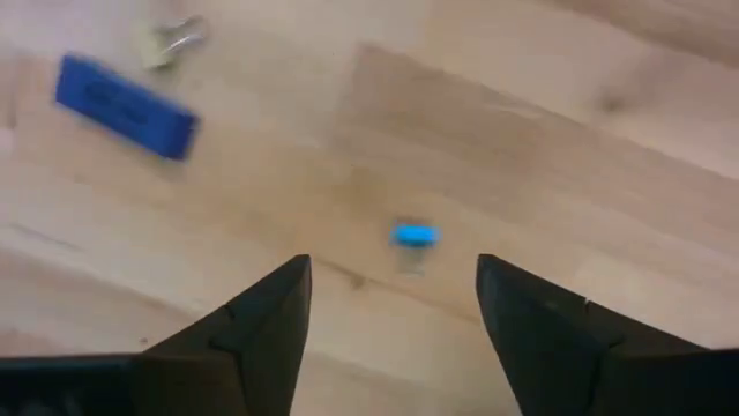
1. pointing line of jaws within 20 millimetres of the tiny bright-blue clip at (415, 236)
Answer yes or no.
Yes.
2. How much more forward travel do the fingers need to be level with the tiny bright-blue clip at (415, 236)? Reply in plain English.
Around 36 millimetres to go.
